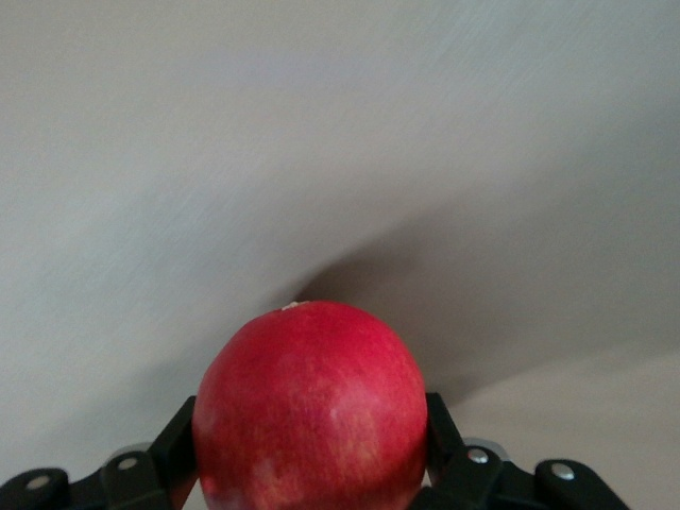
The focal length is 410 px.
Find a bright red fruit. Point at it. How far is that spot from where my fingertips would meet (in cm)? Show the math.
Where the fingertips would meet: at (315, 406), depth ~ 16.4 cm
Bright red fruit: at (310, 411), depth ~ 10.2 cm
Ahead = object depth - fingertip depth = 10.2 - 16.4 = -6.2 cm
Right of the fingertips ~ 0.3 cm
Down from the fingertips ~ -2.1 cm
Straight-line distance = sqrt(ahead**2 + right**2 + down**2) = sqrt((-6.2)**2 + 0.3**2 + (-2.1)**2) = 6.6 cm
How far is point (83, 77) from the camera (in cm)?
15.0
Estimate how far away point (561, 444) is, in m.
0.17
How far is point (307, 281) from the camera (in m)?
0.16
